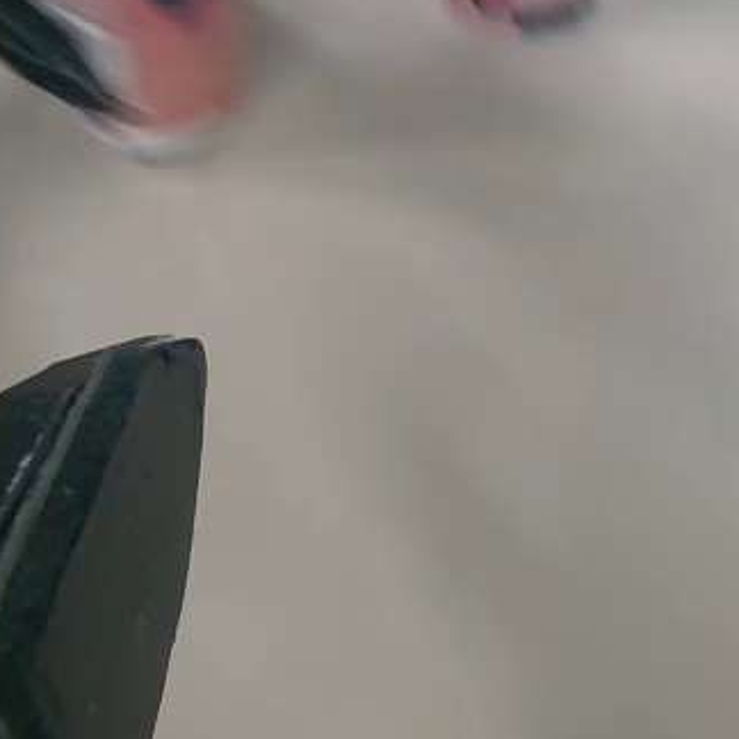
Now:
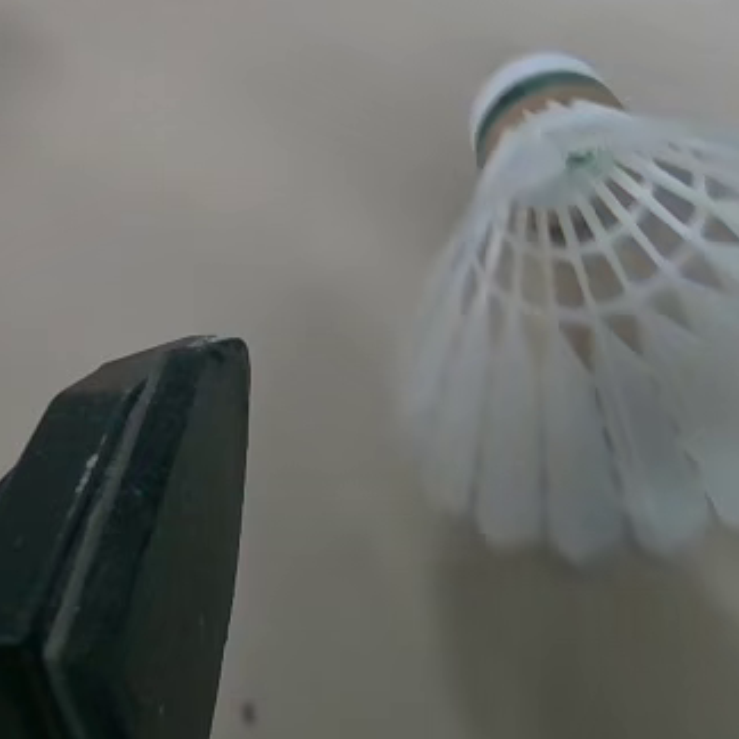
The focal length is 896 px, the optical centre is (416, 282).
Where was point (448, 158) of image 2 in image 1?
out of view
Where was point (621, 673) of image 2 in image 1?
out of view
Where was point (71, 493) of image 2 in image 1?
on the gripper
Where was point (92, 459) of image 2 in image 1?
on the gripper
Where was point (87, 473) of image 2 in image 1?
on the gripper
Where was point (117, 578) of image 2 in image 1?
on the gripper
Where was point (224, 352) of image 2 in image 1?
on the gripper
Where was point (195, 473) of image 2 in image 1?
on the gripper
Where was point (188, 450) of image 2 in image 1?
on the gripper
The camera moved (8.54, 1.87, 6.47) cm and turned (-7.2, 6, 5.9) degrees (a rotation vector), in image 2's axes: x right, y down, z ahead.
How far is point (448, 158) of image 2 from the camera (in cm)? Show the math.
In image 1: out of view, so can't triangulate
Depth by eye ~ 16.3 cm
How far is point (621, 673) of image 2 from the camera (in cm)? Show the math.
In image 1: out of view, so can't triangulate
Depth by eye ~ 10.3 cm
